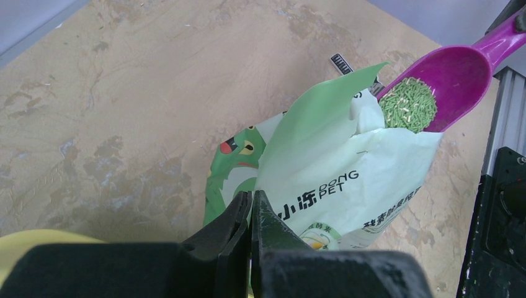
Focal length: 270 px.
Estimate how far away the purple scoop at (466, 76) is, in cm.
21.8
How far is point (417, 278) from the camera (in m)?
0.031
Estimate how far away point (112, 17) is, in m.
0.416
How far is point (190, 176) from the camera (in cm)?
35.7
